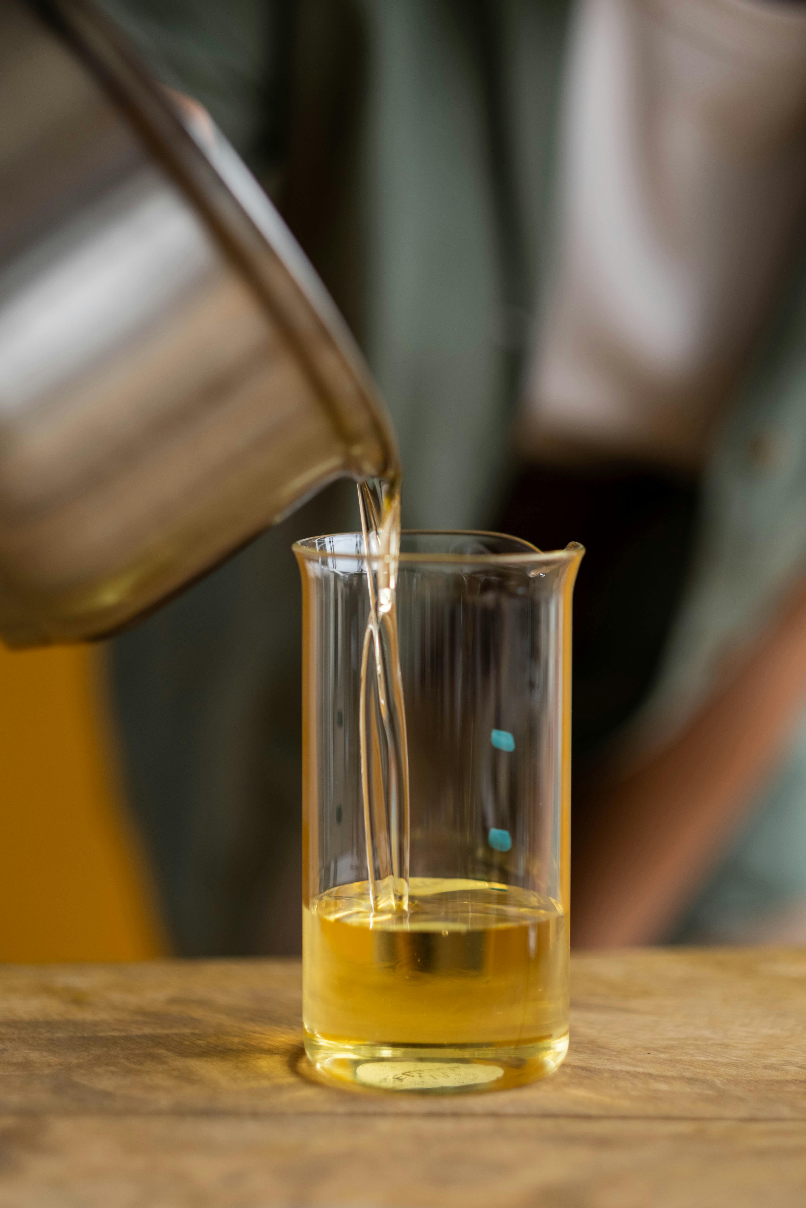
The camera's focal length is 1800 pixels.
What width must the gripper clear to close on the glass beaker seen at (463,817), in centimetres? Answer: 5.9
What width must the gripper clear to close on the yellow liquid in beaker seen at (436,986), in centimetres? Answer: 5.8
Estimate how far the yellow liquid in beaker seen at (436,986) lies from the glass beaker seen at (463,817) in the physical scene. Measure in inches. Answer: 1.5
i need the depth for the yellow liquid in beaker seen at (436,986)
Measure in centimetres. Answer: 39.6
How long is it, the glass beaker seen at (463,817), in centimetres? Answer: 12.5
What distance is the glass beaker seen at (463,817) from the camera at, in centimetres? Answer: 40.7
